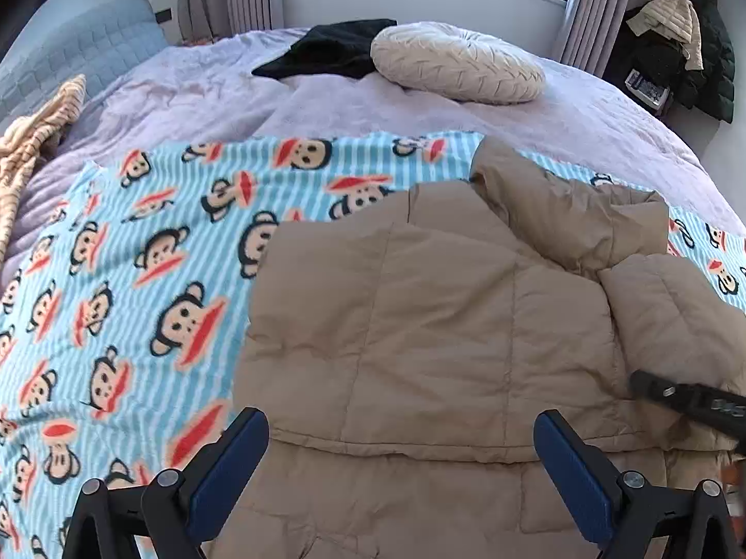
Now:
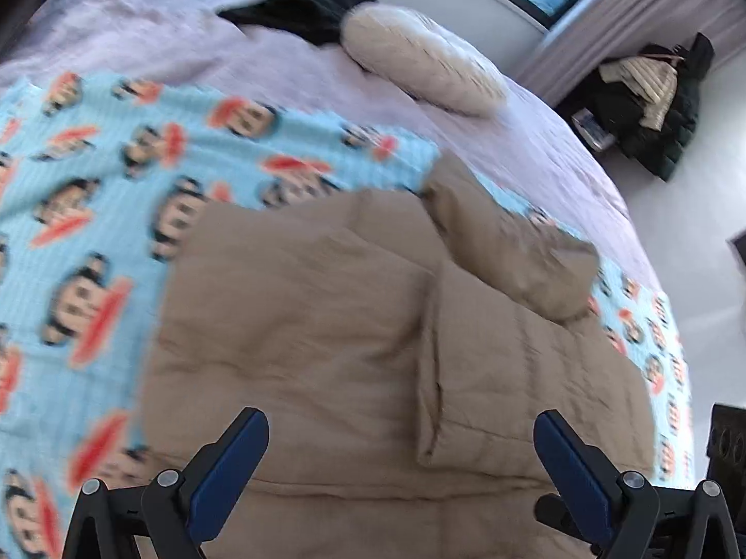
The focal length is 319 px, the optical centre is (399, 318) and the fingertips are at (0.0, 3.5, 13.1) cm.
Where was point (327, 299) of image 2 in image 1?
[390, 280]
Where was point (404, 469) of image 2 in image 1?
[477, 431]
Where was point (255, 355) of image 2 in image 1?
[331, 336]
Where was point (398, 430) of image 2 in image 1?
[469, 390]
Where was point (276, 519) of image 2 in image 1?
[349, 478]
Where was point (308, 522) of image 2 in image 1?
[379, 482]
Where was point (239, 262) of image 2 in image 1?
[309, 265]
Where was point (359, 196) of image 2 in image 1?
[408, 191]
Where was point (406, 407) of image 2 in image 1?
[476, 366]
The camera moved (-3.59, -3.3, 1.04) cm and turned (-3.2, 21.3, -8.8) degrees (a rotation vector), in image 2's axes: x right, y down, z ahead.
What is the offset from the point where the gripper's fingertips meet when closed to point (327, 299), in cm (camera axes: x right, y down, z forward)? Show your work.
Match in image 1: (390, 280)
Lens distortion: small
Corrected for the turn = (390, 280) rotated by (3.2, -21.3, 8.8) degrees = (272, 247)
Parallax in x = 272 - 327 = -55 px
Pixels from centre = 272 - 399 = -127 px
Depth = (focal length * move right - pixels from centre * move ahead) / parallax = (319 * (-3.59) - (-127) * 1.04) / (-55) = (-1145.21 - (-132.08)) / (-55) = -1013.13 / (-55) = 18.4 cm
Right of the camera = (x - centre x) * depth / focal length = (327 - 399) * 18.4 / 319 = -4.2 cm
Down from the camera = (y - centre y) * depth / focal length = (299 - 318) * 18.4 / 319 = -1.1 cm
From the fingertips = (right, down, depth) - fingertips = (-4.2, -1.1, 18.4) - (0.0, 3.5, 13.1) = (-4.2, -4.6, 5.3) cm
Between the fingers? no
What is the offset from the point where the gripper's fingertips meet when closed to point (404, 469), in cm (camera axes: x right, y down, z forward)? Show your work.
Match in image 1: (477, 431)
Lens distortion: small
Corrected for the turn = (477, 431) rotated by (3.2, -21.3, 8.8) degrees = (340, 411)
Parallax in x = 340 - 404 = -64 px
Pixels from centre = 340 - 399 = -59 px
Depth = (focal length * move right - pixels from centre * move ahead) / parallax = (319 * (-3.59) - (-59) * 1.04) / (-64) = (-1145.21 - (-61.36)) / (-64) = -1083.85 / (-64) = 16.9 cm
Right of the camera: about 0.3 cm
Down from the camera: about 8.6 cm
From the fingertips = (right, down, depth) - fingertips = (0.3, 8.6, 16.9) - (0.0, 3.5, 13.1) = (0.3, 5.1, 3.8) cm
Between the fingers? no
